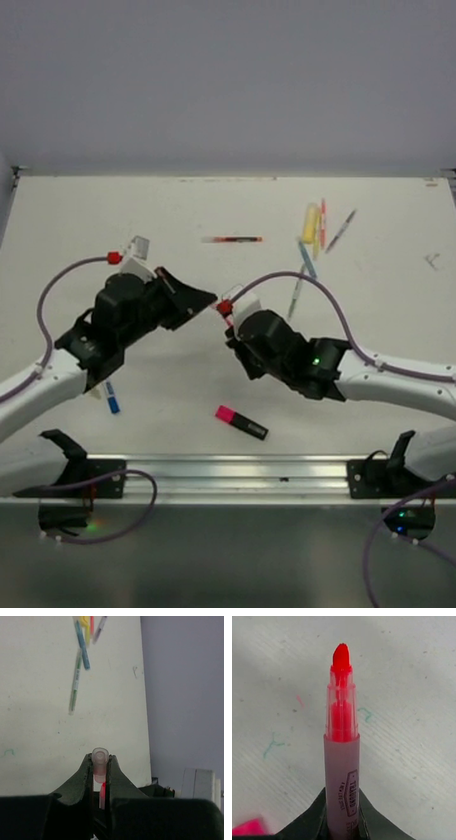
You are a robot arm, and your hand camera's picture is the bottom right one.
> Estimate how far the spot at <416, 739> lies from the spot at <437, 681> in the physical scene.
~5.8 cm
> what is distance of the spot at <437, 681> to the camera
~24.8 cm
> what is distance of the spot at <288, 667> to the camera
~24.8 cm
> What depth does the camera see the spot at <431, 765> at?
~23.8 cm
> What's the depth of the spot at <396, 630> in this frame?
~25.3 cm
> The spot at <358, 690> — depth?
~24.5 cm
> What distance is there between the spot at <288, 667> and the spot at <358, 690>?
~6.8 cm
